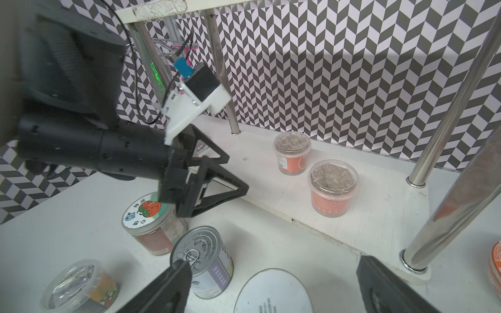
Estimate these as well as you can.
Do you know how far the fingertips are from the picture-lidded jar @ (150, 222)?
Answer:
~27.5 centimeters.
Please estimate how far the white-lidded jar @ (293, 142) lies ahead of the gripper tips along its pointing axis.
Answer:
~29.5 centimeters.
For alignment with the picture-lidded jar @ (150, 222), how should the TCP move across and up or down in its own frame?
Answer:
19.2 centimeters left / 12.2 centimeters down.
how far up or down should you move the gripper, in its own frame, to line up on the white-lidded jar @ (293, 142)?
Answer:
4.4 centimeters down.
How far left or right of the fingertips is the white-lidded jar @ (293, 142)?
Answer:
5.8 centimeters right.
